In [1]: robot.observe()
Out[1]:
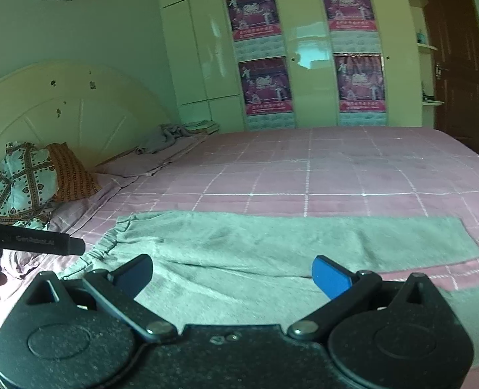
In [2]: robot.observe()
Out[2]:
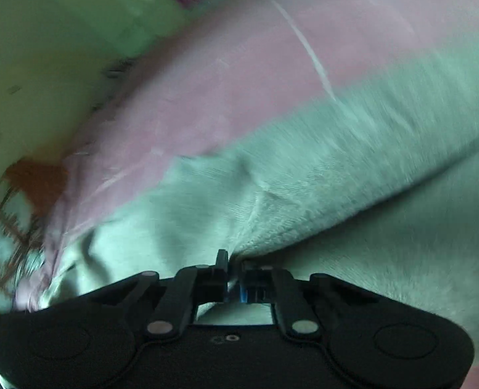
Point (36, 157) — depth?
Roughly 83.0 centimeters.
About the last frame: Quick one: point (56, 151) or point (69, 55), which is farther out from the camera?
I think point (69, 55).
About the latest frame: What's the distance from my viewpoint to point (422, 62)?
18.2 centimeters or so.
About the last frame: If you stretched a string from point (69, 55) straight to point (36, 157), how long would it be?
Roughly 77.5 centimeters in a straight line.
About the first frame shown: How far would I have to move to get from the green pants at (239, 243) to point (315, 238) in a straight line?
I'd say 15.8 centimeters.
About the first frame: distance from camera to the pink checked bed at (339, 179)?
69.7 centimeters from the camera.
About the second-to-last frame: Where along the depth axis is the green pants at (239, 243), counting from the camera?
Estimated at 50.6 centimeters.
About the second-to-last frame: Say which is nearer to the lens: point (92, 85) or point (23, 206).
Point (23, 206) sits closer.
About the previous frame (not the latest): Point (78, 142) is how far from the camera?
Estimated at 105.8 centimeters.
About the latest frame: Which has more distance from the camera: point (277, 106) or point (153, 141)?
Point (153, 141) is the farther one.
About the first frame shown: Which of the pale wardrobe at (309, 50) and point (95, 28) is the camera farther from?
It would be the pale wardrobe at (309, 50).
